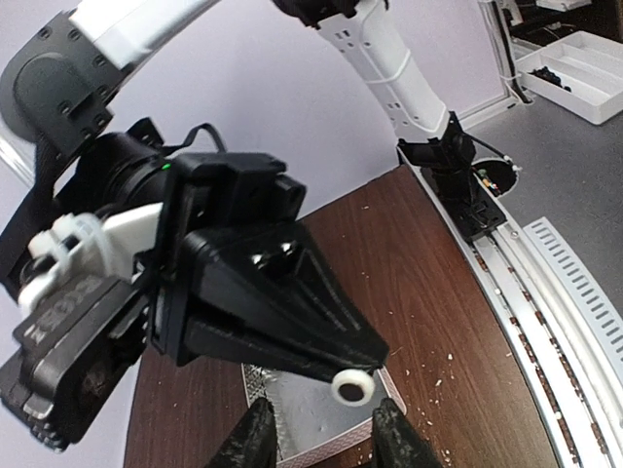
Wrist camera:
I'd like the distance from the camera to the point at (78, 91). Report lengths in inches.
4.5 inches
I'd like the distance from the camera to the point at (74, 97). Report lengths in inches.
4.5 inches
I'd like the distance from the camera to the point at (423, 136). Report lengths in inches.
14.5 inches
